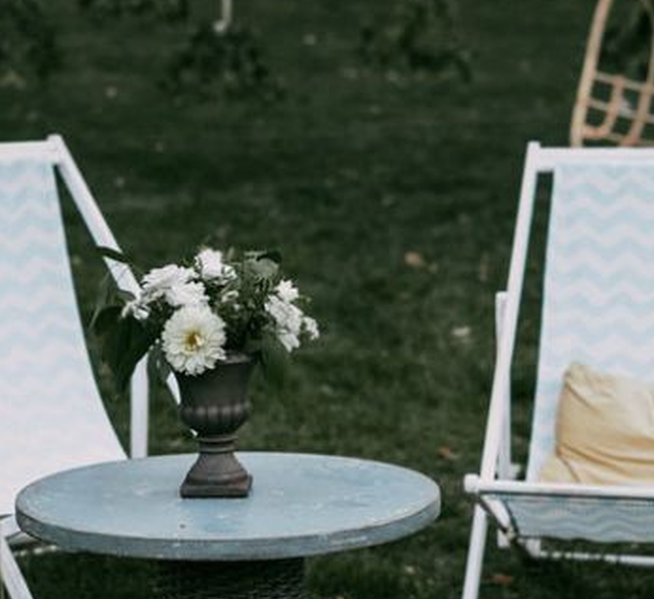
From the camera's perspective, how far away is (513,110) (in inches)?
482

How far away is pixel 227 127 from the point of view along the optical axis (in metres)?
11.7

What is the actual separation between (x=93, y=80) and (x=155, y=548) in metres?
10.2

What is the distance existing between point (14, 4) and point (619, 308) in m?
4.65

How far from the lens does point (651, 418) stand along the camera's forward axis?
482 cm

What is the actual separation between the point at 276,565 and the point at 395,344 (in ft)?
13.2

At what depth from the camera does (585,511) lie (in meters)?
4.10

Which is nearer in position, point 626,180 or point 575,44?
point 626,180

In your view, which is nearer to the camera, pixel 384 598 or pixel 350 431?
pixel 384 598

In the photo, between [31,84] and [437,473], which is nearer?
[437,473]

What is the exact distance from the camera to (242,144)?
1123 cm

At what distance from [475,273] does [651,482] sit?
12.3 ft

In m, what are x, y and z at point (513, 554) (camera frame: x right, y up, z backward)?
(0.54, -0.74, -5.16)

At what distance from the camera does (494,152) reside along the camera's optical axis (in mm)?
11095

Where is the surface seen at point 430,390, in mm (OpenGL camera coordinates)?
(393, -346, -6817)

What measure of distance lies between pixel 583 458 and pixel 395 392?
2056 millimetres

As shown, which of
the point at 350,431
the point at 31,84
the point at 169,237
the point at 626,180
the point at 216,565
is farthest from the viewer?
the point at 31,84

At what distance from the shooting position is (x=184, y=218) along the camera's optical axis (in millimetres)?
9158

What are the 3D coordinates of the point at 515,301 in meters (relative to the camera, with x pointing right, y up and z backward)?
(0.50, -0.01, -4.75)

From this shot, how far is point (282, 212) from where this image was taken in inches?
372

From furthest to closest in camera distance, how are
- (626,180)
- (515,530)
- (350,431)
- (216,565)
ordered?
(350,431)
(626,180)
(515,530)
(216,565)

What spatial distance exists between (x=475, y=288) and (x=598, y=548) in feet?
10.5

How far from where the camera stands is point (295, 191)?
32.7ft
